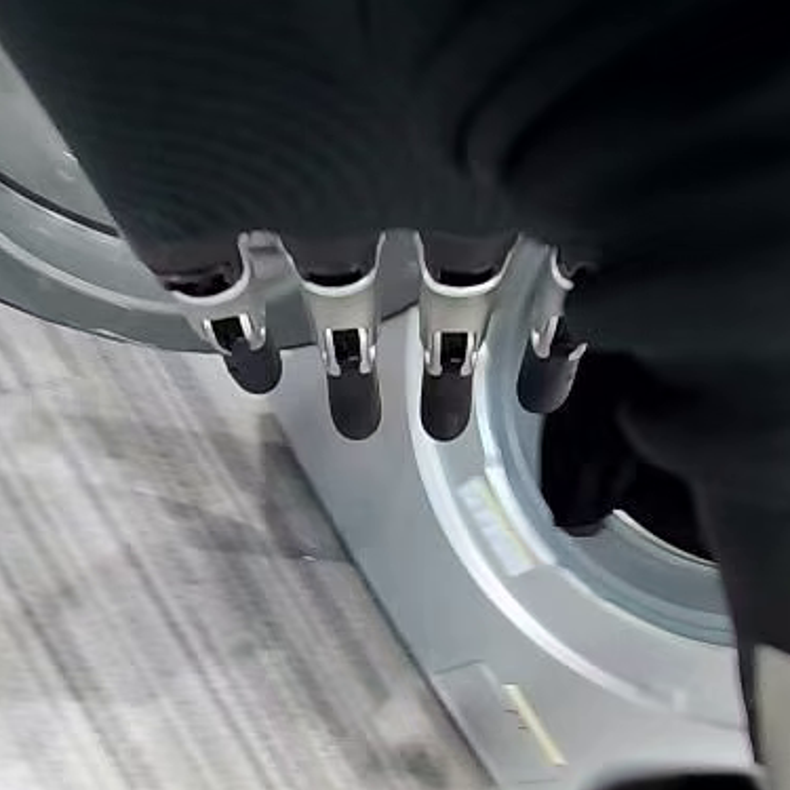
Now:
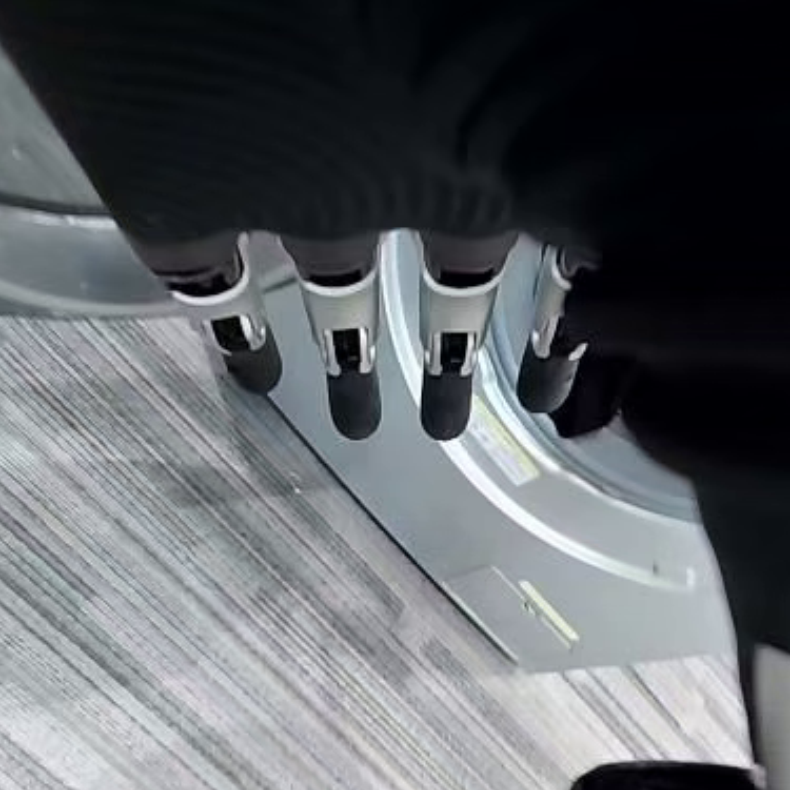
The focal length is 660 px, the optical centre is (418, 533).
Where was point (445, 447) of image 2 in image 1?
[446, 528]
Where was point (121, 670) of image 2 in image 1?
[78, 684]
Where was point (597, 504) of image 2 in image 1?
[588, 605]
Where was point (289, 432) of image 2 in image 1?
[313, 503]
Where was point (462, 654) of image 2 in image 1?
[442, 763]
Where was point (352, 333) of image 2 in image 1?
on the gripper
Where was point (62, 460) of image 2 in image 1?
[94, 482]
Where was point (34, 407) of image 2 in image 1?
[86, 434]
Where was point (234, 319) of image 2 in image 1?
on the gripper
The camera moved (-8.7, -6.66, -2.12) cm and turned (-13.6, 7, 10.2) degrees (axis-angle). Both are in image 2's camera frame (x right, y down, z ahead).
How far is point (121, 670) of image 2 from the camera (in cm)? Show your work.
In image 1: (78, 684)
Lens distortion: small
Without the rotation = (78, 684) rotated by (13.6, -7, -10.2) degrees = (4, 597)
Parallax in x = 4 - 121 = -117 px
Pixels from centre = 4 - 418 = -414 px
Depth = (focal length * move right - pixels from centre * move ahead) / parallax = (660 * (-8.7) - (-414) * (-2.12)) / (-117) = (-5742 - 877.68) / (-117) = -6619.68 / (-117) = 56.6 cm
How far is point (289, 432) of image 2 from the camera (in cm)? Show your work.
In image 1: (313, 503)
Lens distortion: small
Without the rotation = (313, 503) rotated by (13.6, -7, -10.2) degrees = (204, 367)
Parallax in x = 204 - 289 = -85 px
Pixels from centre = 204 - 418 = -214 px
Depth = (focal length * move right - pixels from centre * move ahead) / parallax = (660 * (-8.7) - (-214) * (-2.12)) / (-85) = (-5742 - 453.68) / (-85) = -6195.68 / (-85) = 72.9 cm
